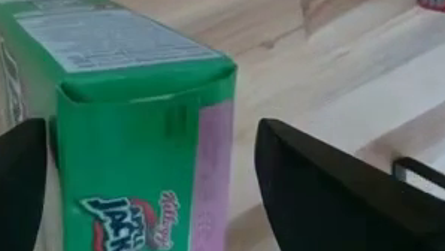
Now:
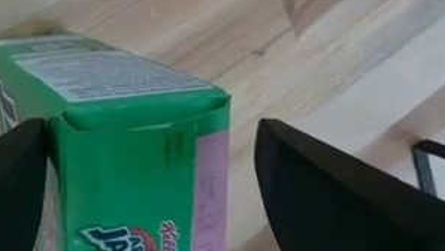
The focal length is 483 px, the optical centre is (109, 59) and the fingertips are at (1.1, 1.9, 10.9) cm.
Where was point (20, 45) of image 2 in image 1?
[25, 2]
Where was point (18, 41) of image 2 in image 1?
out of view
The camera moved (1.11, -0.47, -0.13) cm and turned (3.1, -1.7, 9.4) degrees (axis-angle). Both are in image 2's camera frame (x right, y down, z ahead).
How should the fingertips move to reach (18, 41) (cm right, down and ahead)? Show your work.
Match in image 1: out of view, so can't triangulate
Estimated depth ≈ 19.8 cm
Right of the camera = (x - centre x) * depth / focal length = (18 - 109) * 19.8 / 483 = -3.7 cm
Down from the camera = (y - centre y) * depth / focal length = (41 - 59) * 19.8 / 483 = -0.7 cm
Offset = (right, down, depth) - fingertips = (-3.7, -0.7, 19.8) - (1.1, 1.9, 10.9) = (-4.8, -2.6, 8.9) cm
If I closed now, would that point be between the fingertips? no
